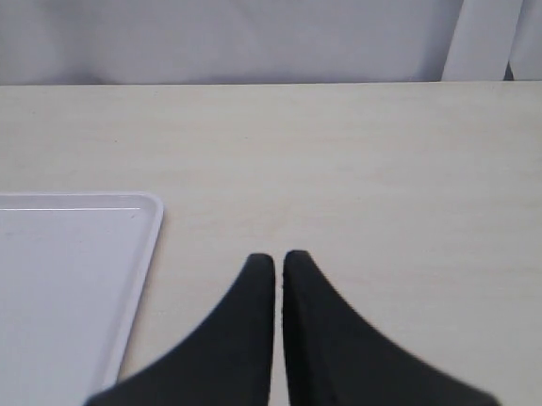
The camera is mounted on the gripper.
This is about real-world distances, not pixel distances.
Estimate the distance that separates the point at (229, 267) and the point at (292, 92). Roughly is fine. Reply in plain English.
approx 37cm
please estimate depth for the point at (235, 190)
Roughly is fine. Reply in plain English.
Roughly 47cm from the viewpoint.
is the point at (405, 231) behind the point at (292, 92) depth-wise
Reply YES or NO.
NO
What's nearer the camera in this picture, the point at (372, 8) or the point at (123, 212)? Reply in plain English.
The point at (123, 212) is nearer.
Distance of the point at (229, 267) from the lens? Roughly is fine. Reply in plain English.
39cm.
